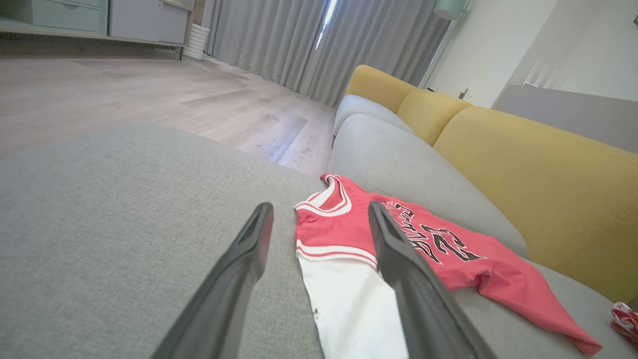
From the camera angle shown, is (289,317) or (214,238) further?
(214,238)

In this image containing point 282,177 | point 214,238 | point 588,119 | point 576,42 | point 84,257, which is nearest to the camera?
point 84,257

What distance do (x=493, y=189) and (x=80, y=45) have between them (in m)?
2.819

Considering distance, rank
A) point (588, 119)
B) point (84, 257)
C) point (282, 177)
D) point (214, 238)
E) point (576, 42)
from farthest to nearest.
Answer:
point (576, 42)
point (588, 119)
point (282, 177)
point (214, 238)
point (84, 257)

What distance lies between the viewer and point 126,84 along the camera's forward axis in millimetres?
1433

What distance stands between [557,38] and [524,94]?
46.0 cm

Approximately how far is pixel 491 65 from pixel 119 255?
2443mm

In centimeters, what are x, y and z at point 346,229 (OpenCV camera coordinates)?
(3.2, 4.6, 29.1)

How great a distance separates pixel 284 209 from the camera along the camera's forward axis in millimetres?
299

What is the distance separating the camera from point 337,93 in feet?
11.400

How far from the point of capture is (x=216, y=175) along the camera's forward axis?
12.21 inches

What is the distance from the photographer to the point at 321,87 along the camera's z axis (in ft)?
11.336

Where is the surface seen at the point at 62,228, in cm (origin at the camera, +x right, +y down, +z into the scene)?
(-19.3, 2.8, 17.4)

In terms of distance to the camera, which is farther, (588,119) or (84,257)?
(588,119)

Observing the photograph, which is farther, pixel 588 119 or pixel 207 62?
pixel 207 62

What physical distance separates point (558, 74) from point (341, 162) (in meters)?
1.731

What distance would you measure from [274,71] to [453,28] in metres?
2.323

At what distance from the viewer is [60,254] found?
15.8 cm

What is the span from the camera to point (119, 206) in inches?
8.33

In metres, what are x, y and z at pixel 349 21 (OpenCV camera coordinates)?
(0.393, -2.183, 3.082)

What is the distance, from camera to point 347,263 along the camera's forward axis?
0.768 ft

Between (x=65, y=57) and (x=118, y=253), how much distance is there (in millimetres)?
2126

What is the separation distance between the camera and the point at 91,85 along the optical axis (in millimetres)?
1244
